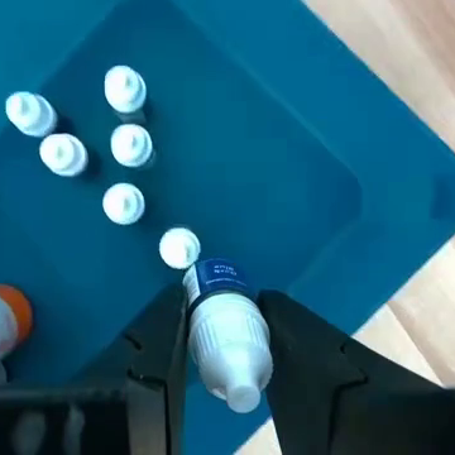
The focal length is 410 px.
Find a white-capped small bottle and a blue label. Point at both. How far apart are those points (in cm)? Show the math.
White-capped small bottle: at (229, 334), depth ≈ 8.0 cm
Blue label: at (215, 276), depth ≈ 9.9 cm
Gap across the image ≈ 1.0 cm
Depth gap = 9.9 - 8.0 = 1.9 cm
Straight-line distance = sqrt(gap across the image^2 + depth gap^2) = sqrt(1.0^2 + 1.9^2) = 2.1 cm
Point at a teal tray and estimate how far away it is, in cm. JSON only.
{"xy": [314, 182], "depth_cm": 21.2}
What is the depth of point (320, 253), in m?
0.214
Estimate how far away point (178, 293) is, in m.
0.096
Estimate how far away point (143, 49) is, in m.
0.207
